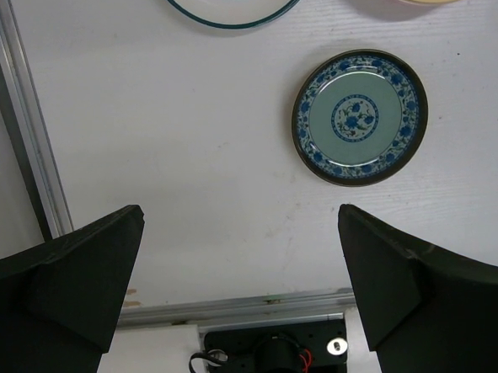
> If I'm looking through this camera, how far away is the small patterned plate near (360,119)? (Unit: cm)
37.3cm.
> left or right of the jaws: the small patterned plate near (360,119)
Right.
